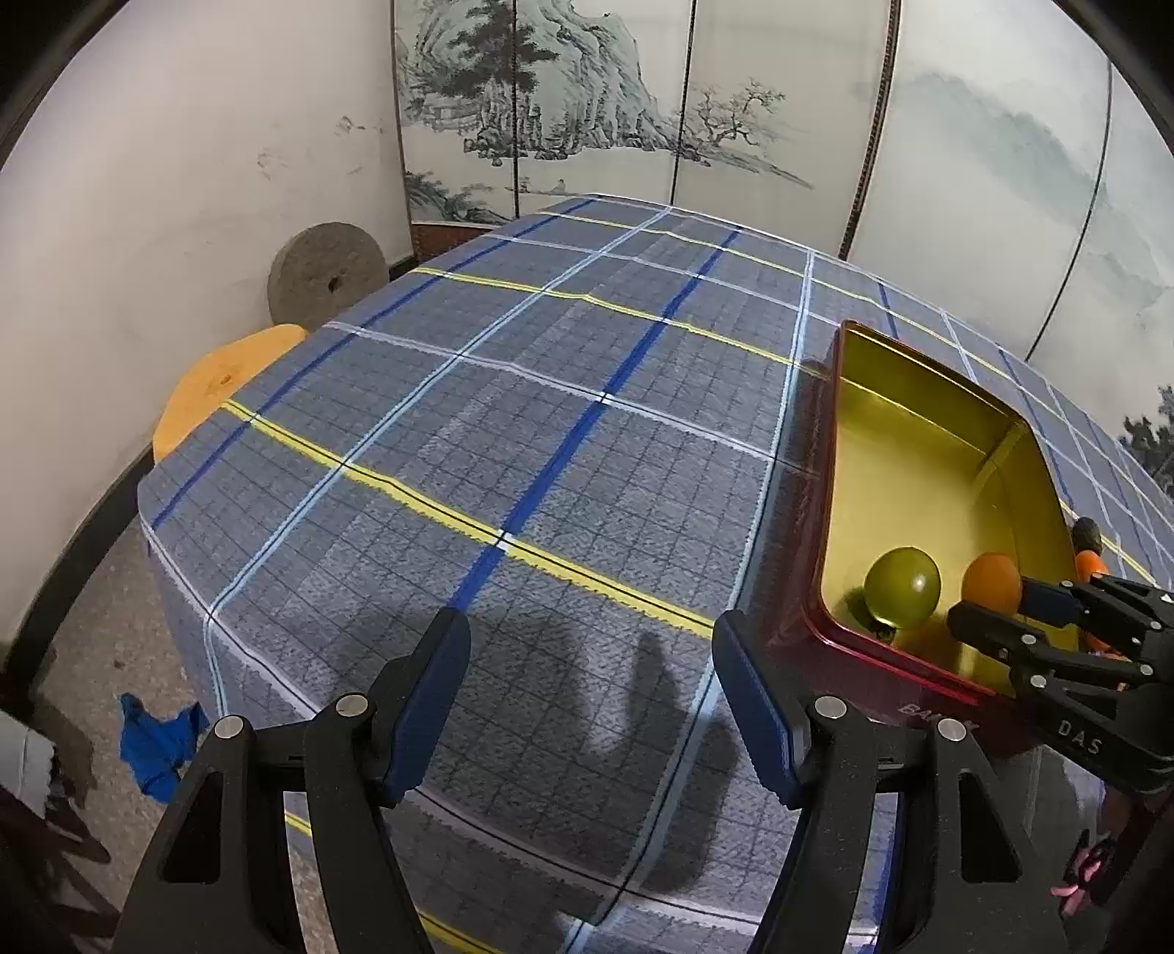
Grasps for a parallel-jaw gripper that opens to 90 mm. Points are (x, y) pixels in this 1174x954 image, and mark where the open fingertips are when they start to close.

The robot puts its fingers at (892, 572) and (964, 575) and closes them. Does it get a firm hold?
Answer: No

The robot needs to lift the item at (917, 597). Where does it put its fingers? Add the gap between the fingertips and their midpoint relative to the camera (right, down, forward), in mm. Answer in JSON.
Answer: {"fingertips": [[851, 555], [920, 653]], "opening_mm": 59, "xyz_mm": [136, 48, 168]}

